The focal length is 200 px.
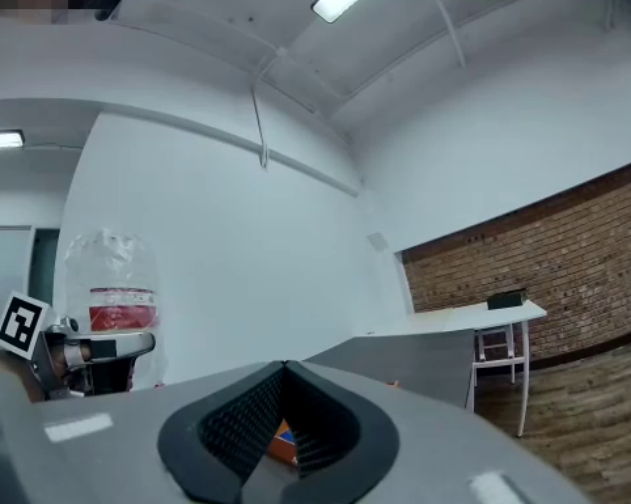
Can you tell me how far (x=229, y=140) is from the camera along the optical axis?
1.10 metres

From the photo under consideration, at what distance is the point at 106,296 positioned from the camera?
282 mm

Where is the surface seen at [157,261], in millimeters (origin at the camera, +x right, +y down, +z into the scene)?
(-618, 26, 634)

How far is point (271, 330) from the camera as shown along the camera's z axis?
35.78 inches

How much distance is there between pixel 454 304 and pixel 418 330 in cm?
87.6

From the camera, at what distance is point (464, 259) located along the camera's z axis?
5.451ft

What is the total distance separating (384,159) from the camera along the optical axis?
2089 mm

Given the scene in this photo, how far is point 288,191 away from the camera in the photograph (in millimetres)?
1349

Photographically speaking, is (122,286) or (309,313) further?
(309,313)

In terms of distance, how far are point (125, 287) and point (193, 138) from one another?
980 mm

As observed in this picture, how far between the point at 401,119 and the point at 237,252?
2.23 metres

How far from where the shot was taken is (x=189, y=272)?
71.6 centimetres

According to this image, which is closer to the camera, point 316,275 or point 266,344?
point 266,344

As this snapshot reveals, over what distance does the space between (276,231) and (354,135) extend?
1.96m

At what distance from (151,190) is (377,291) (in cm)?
183.6

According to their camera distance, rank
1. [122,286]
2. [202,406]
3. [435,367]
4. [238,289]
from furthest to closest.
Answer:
[238,289] > [435,367] > [122,286] > [202,406]

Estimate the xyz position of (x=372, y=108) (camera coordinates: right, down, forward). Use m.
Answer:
(0.699, -1.681, 2.055)

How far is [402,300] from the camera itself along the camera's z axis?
183.7 centimetres

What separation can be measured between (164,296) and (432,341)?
48.50 inches

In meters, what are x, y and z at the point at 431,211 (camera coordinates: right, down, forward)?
(1.103, -0.394, 1.776)

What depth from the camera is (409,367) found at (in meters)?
0.64

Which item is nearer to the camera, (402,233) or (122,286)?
(122,286)

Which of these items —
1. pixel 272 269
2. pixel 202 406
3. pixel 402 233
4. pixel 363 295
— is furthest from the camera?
pixel 402 233
